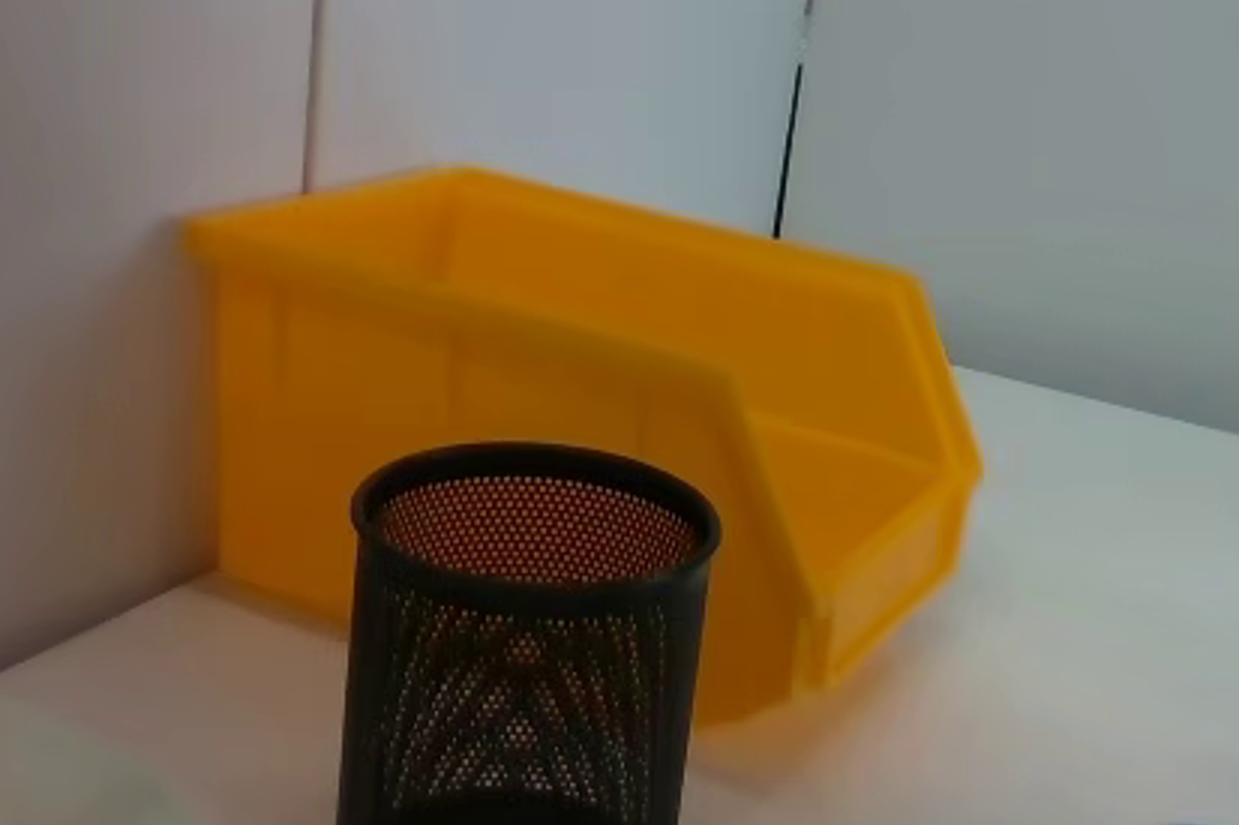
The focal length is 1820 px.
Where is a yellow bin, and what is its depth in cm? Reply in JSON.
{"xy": [442, 307], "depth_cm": 51.1}
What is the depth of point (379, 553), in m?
0.384
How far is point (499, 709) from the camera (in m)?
0.387
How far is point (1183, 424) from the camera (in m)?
0.885
